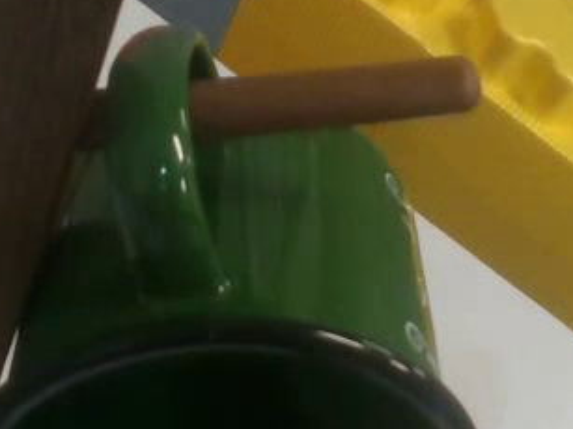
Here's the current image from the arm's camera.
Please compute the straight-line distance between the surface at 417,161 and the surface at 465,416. 0.694 meters
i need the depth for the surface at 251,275 0.185 meters
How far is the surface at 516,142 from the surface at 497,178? 0.035 meters
